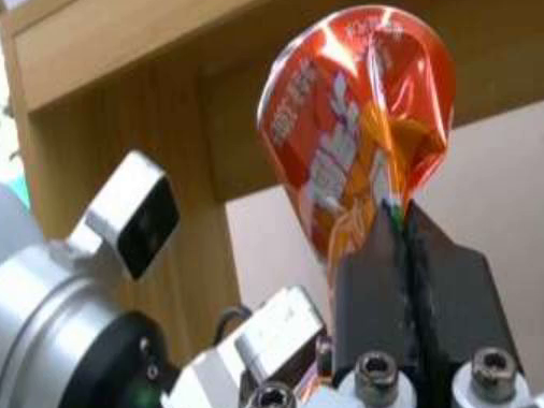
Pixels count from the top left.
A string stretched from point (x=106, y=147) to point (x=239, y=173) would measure 26.2 centimeters.
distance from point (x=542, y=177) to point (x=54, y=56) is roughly 88.7 centimeters
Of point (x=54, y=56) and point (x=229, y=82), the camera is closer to point (x=54, y=56).
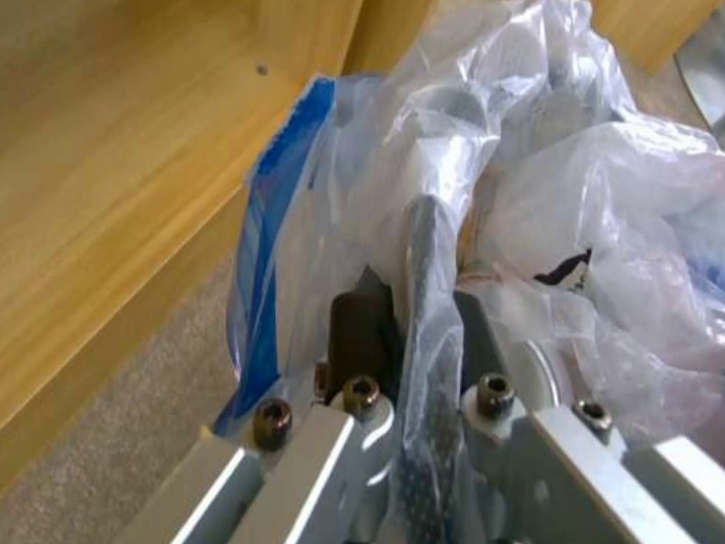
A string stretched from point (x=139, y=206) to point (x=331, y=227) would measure 32.0 centimeters.
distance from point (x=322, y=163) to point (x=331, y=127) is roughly 1.1 centimeters
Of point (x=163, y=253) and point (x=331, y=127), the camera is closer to point (x=331, y=127).
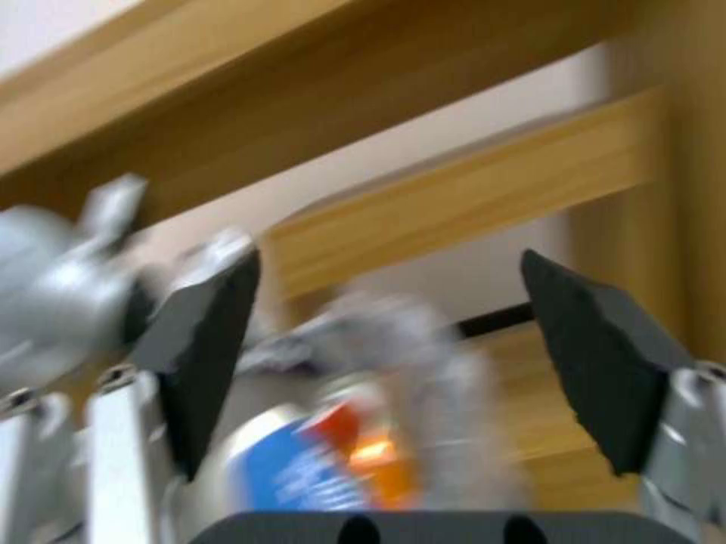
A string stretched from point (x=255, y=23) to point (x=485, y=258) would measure 92.3 centimeters.
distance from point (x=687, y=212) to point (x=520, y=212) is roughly 23.4 centimeters
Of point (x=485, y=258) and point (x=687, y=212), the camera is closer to point (x=687, y=212).
